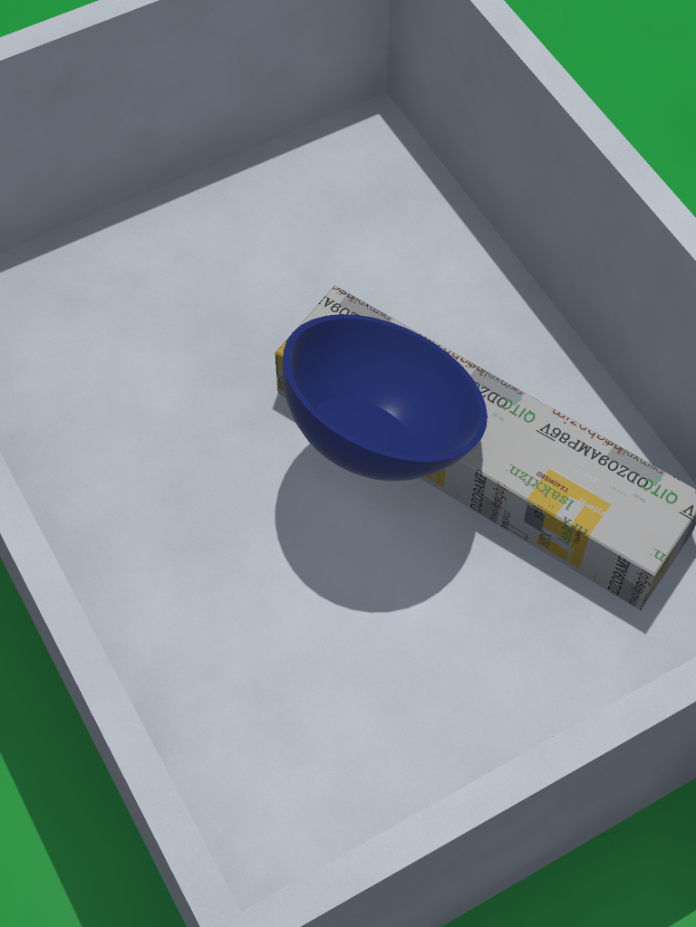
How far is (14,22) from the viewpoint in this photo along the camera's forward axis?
0.829 m

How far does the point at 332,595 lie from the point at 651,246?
199mm

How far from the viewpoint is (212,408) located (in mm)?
696

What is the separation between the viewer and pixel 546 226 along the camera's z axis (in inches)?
27.48

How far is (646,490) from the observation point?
0.635 metres

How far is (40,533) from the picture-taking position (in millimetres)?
530

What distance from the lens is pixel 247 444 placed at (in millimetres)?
687

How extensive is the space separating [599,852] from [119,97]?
15.75 inches

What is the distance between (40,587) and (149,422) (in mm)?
184

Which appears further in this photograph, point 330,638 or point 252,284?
point 252,284

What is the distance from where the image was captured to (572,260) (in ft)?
2.263

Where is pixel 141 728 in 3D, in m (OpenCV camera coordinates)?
(-0.068, 0.087, 0.493)

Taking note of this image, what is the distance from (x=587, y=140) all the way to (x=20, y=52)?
0.811ft

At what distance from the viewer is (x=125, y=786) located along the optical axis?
1.670ft

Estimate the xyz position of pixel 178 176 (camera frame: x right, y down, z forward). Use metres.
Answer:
(-0.087, -0.146, 0.766)

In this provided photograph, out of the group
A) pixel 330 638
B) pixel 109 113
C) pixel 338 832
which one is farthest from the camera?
pixel 109 113

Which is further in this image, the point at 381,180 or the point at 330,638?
the point at 381,180

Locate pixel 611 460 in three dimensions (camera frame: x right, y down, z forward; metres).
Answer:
(0.113, -0.001, 0.643)

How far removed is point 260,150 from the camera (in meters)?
0.778

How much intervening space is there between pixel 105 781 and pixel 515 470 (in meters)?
0.214

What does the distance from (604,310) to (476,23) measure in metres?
0.141

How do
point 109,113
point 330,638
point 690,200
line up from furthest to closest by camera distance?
point 690,200 → point 109,113 → point 330,638
